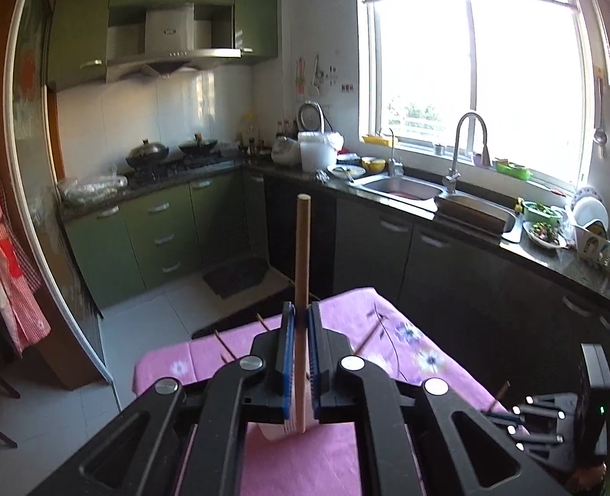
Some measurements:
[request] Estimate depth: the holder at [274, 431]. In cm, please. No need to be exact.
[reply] 32 cm.
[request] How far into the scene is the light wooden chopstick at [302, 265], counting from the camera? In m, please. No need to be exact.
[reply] 0.13 m.
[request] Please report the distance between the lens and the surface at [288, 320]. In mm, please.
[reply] 116 mm.
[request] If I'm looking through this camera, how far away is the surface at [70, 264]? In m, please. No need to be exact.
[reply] 1.13 m.
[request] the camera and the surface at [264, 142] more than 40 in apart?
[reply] Yep.
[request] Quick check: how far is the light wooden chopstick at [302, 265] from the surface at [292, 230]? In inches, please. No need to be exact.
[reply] 57 in.
